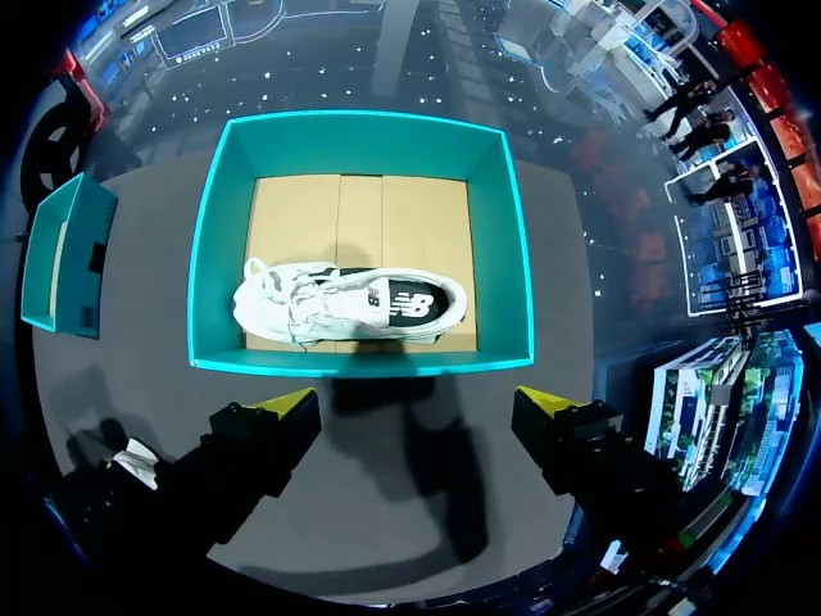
width across the white shoe located at column 348, row 306 ... 3 inches
distance between the white shoe located at column 348, row 306 and the teal shoebox located at column 212, row 257 ... 7 inches
